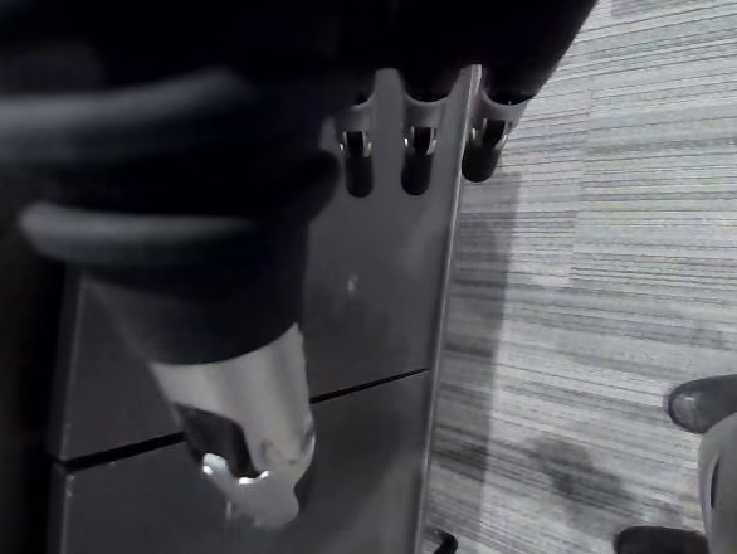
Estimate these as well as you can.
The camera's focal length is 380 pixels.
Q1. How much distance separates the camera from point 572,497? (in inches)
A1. It's 21.7 in away.

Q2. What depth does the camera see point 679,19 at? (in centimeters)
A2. Maybe 54.6 cm.

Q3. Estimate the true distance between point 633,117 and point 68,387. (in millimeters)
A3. It's about 717 mm.

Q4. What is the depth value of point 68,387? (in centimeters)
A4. I'd say 12.8 cm.

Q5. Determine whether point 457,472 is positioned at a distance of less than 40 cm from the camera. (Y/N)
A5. N

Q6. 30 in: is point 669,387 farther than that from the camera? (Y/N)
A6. N

